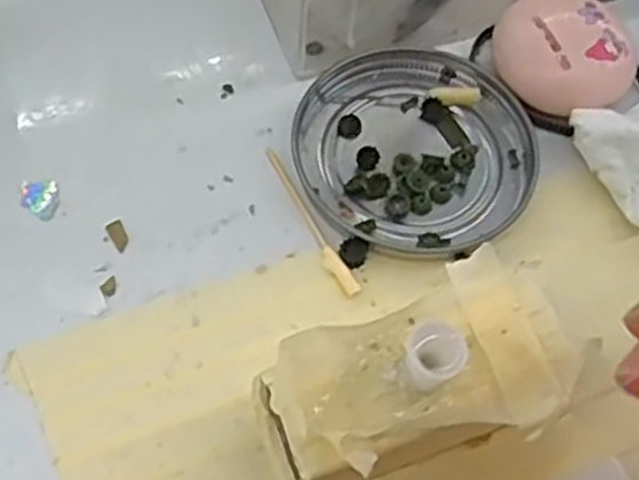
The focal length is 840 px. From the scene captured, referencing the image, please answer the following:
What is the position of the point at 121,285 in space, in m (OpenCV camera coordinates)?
(-0.060, 0.014, 0.254)

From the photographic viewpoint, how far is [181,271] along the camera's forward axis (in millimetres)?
257

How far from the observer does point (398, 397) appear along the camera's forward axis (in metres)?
0.209

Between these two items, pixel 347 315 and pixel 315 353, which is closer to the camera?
pixel 315 353

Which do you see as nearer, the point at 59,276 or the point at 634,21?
the point at 59,276

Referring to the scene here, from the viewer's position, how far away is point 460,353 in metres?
0.200

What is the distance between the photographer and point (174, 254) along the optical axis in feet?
0.852

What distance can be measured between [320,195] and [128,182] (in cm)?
6.2

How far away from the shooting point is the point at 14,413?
0.767ft

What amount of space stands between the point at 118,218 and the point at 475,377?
122mm

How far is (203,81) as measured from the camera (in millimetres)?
291

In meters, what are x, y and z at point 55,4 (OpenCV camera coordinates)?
(-0.096, -0.086, 0.303)

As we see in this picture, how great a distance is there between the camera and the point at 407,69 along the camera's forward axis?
0.298m

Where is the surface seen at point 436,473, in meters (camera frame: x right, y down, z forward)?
(0.032, 0.064, 0.232)

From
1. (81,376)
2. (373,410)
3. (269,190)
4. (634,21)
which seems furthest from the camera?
(634,21)

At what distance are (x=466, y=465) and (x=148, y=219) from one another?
0.398 ft

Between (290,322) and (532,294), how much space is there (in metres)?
0.072

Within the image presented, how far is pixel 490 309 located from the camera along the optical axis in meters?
0.222

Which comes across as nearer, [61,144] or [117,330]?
[117,330]

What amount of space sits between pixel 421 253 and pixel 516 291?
0.146 ft

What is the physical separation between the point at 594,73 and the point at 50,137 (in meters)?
0.182

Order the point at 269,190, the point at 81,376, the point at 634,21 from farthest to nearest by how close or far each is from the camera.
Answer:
the point at 634,21 → the point at 269,190 → the point at 81,376

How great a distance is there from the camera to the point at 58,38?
295 mm
